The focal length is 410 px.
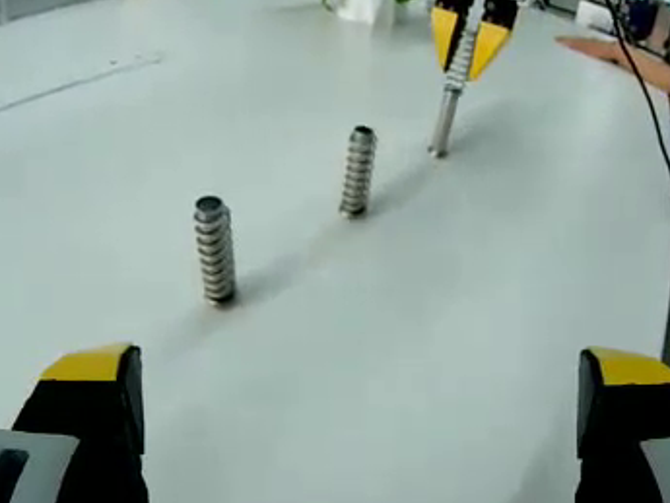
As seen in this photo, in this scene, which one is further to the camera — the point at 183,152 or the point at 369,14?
the point at 369,14

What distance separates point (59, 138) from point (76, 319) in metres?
0.202

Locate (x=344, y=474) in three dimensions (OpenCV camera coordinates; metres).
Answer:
(0.003, 0.087, 0.142)

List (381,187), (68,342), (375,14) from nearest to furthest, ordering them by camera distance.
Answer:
(68,342) → (381,187) → (375,14)

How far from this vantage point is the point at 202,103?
0.353m

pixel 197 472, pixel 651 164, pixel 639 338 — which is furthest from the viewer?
pixel 651 164

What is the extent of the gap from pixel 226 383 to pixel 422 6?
1.053m

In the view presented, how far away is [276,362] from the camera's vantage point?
17.7cm

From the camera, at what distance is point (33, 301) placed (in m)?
0.174

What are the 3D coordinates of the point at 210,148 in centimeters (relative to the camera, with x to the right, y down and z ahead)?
(-9.6, -7.6, 29.8)

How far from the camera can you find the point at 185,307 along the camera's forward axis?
191mm

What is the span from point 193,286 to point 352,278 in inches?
3.26

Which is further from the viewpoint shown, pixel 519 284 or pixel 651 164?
pixel 651 164

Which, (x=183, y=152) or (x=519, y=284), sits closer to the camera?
(x=519, y=284)

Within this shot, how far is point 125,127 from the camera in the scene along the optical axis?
1.017ft

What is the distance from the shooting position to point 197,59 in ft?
1.467

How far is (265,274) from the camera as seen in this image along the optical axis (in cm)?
21.3

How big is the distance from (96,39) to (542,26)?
123.9 centimetres

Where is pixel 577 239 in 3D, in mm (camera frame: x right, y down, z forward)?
(172, -2, 257)

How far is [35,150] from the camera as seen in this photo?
0.886 ft

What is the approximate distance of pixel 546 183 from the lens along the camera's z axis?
0.309m

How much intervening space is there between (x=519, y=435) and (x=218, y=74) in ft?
1.415

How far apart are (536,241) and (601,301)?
6.2 centimetres
